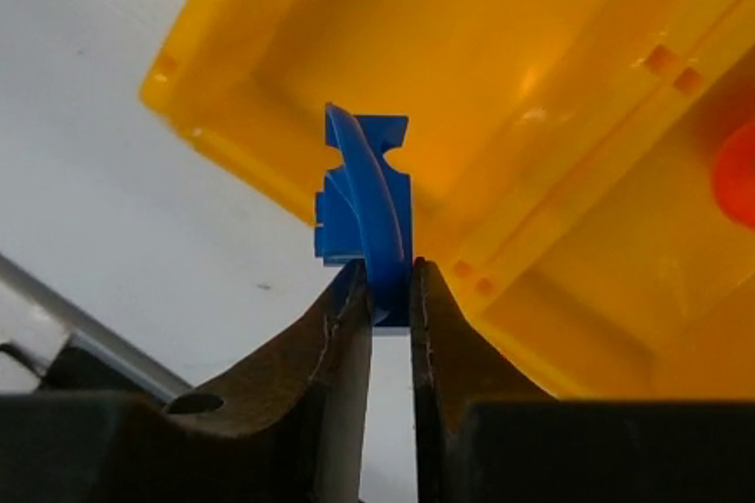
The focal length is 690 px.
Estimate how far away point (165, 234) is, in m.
0.340
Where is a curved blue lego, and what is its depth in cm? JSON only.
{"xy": [364, 210], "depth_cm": 13.9}
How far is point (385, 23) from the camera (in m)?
0.266
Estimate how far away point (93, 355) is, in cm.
38.0
